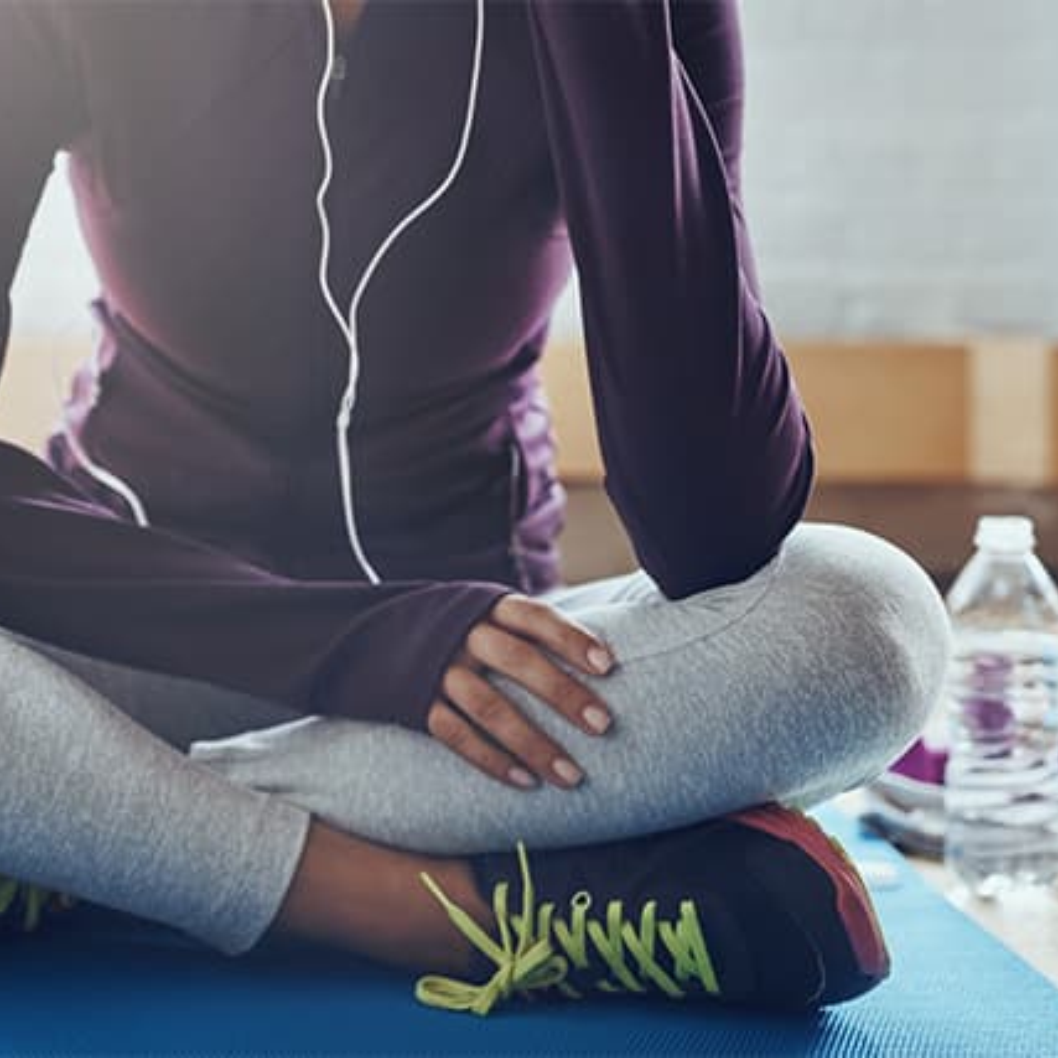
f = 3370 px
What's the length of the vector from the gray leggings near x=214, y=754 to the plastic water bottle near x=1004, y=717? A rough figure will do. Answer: 0.6 meters
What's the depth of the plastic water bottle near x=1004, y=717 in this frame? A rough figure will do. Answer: 1.9 meters
